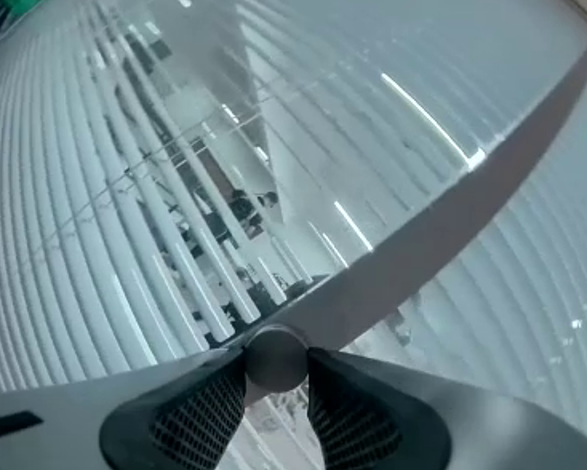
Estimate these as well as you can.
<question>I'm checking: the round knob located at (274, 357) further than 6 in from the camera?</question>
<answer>nope</answer>
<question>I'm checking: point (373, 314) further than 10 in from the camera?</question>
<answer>nope</answer>
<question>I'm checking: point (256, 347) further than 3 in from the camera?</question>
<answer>yep</answer>
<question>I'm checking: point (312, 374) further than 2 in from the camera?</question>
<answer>yep</answer>
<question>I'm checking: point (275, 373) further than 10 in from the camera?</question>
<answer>nope</answer>
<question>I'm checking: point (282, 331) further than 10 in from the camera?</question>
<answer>nope</answer>
